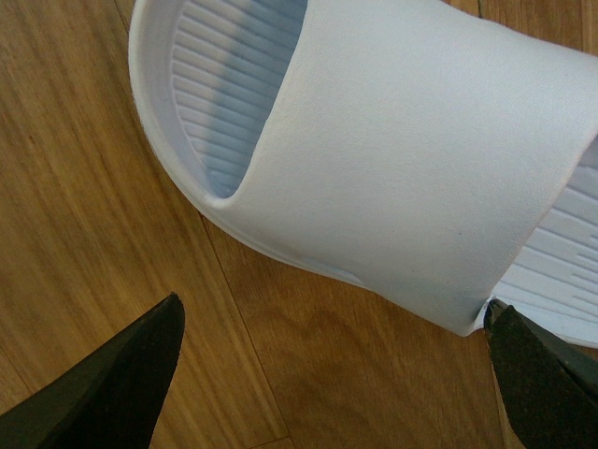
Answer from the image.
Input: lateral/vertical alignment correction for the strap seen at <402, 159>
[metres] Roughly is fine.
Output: Correction is 0.02 m right and 0.04 m up.
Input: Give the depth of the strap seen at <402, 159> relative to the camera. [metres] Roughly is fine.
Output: About 0.09 m.
